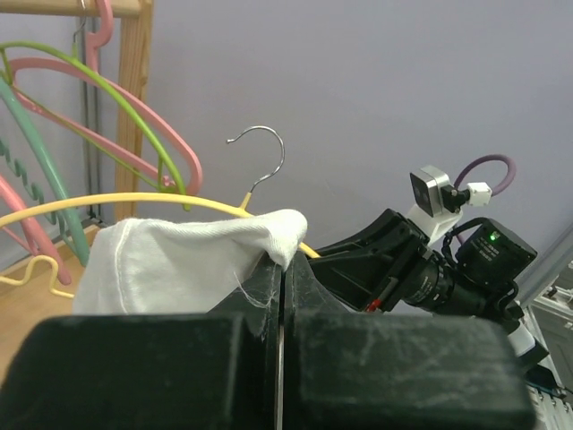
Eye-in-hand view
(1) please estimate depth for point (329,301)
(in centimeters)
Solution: ~9.0 cm
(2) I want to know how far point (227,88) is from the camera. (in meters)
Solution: ~0.700 m
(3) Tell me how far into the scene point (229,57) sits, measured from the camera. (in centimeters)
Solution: ~67.2 cm
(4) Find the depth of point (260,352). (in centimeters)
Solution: ~4.6 cm
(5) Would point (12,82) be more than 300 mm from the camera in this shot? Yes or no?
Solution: Yes
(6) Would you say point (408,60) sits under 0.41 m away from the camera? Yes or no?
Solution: No
